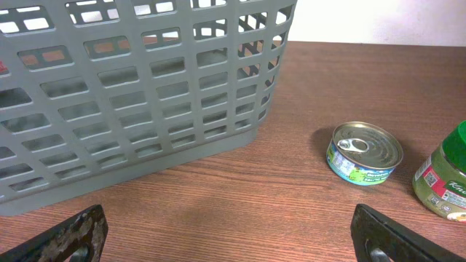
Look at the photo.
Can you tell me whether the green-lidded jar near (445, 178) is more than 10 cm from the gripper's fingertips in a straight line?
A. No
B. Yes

B

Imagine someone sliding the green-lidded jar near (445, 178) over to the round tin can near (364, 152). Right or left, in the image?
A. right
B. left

B

